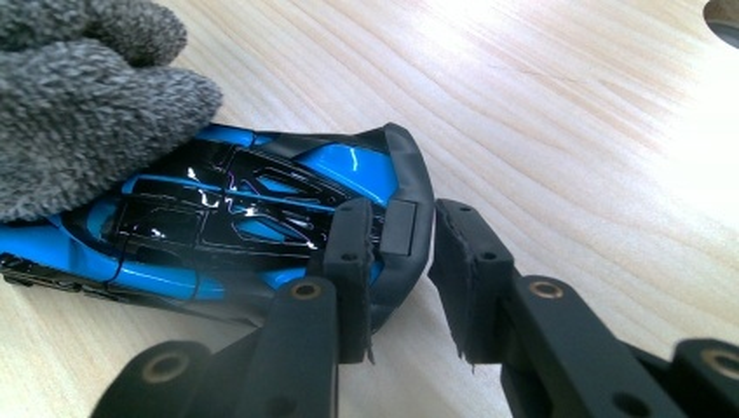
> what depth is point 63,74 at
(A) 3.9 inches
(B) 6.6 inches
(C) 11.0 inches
A
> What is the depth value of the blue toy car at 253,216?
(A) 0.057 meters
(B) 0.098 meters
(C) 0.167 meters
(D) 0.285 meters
B
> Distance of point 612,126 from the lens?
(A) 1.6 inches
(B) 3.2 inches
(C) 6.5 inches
C
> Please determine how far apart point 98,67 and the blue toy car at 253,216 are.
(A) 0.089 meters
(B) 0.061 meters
B
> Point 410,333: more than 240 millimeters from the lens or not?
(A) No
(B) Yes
A
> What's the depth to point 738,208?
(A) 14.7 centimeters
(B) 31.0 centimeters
A
